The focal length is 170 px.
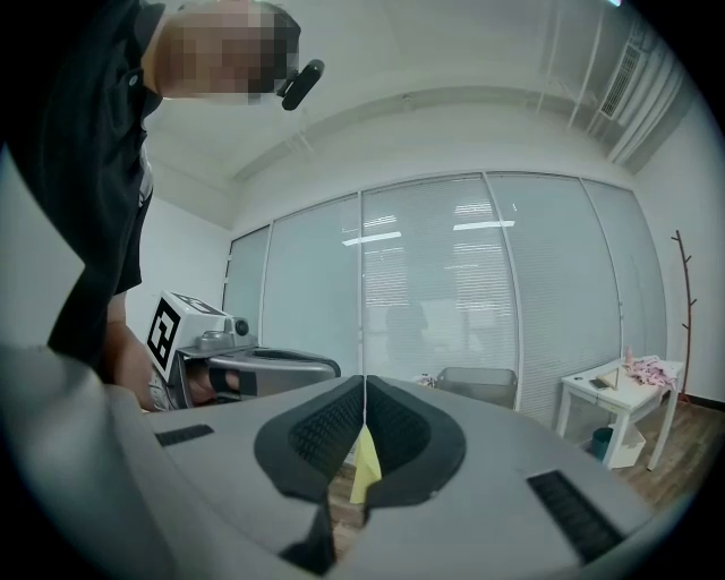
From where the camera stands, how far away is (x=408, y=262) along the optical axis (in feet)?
4.013

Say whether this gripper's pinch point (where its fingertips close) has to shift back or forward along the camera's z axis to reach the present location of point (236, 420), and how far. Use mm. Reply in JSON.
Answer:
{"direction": "back", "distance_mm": 59}

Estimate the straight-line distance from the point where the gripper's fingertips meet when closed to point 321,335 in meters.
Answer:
1.333

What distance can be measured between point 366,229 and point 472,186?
0.962m

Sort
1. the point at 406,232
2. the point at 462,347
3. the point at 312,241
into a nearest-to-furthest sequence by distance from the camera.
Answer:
the point at 462,347
the point at 406,232
the point at 312,241

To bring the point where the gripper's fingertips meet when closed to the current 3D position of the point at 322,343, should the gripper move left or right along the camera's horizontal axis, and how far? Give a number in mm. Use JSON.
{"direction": "left", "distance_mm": 336}

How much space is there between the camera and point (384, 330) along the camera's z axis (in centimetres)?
120.6

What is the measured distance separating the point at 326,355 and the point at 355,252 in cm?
86.5

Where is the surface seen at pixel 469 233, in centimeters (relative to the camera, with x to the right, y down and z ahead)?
(76.2, -42.4, 109.5)

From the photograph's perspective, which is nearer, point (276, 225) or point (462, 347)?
point (462, 347)

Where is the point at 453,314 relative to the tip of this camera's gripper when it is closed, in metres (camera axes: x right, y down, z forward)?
(0.602, 0.095, 0.958)

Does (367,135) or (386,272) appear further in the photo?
(367,135)

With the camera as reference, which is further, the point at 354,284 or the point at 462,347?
the point at 354,284

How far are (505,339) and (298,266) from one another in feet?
5.801

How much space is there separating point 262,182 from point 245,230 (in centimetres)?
82.0

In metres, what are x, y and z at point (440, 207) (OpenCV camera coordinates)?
(0.591, -0.660, 1.198)

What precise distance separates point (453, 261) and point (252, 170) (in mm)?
3213

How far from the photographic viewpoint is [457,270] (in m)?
1.096

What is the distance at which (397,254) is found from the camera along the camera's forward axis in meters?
1.261

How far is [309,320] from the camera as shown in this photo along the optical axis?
1418 mm

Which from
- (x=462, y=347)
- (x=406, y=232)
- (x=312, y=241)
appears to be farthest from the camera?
(x=312, y=241)

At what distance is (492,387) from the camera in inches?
22.44

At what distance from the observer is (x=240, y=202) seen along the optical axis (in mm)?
2265

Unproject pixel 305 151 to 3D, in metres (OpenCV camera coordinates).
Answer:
(-0.778, -1.858, 1.815)

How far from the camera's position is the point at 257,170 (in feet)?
7.182

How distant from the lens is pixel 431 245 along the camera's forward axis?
46.58 inches

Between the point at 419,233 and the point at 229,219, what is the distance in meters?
2.773
